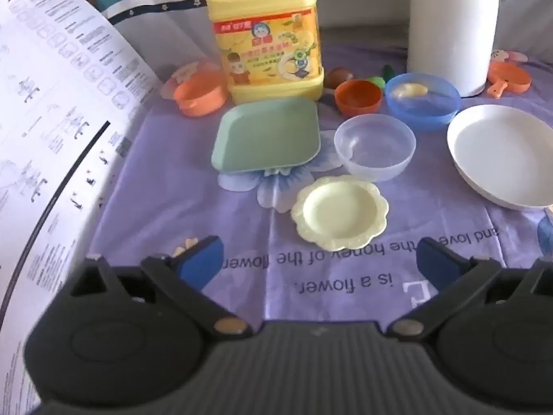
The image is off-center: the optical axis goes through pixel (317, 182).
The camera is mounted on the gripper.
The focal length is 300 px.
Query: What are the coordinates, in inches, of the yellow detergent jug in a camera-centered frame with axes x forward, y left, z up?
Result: 14.4, 2.8, 7.5
